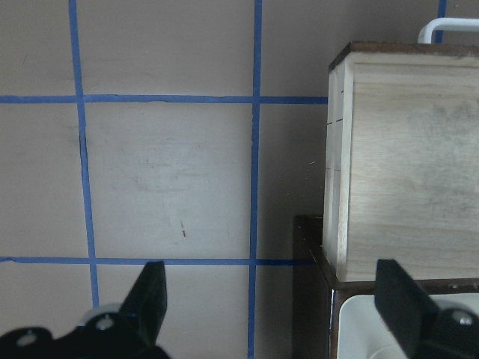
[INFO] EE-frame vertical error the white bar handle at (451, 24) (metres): up: 0.147
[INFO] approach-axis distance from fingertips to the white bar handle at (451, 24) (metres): 0.212
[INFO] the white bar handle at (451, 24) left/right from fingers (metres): right: 0.181
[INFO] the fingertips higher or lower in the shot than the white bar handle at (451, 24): lower
